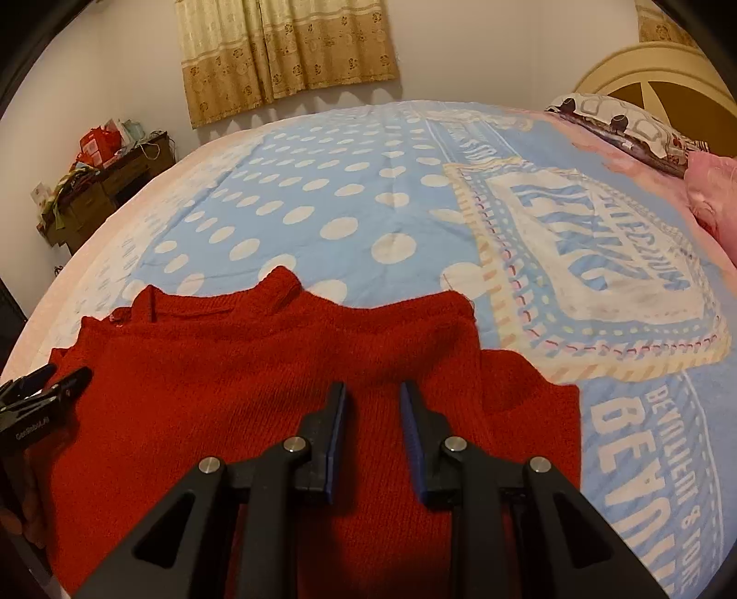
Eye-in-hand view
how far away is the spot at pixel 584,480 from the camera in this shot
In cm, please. 7.8 cm
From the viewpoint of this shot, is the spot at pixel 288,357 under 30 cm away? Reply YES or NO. YES
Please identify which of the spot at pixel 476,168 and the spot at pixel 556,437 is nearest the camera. the spot at pixel 556,437
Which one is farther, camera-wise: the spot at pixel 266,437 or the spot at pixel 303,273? the spot at pixel 303,273
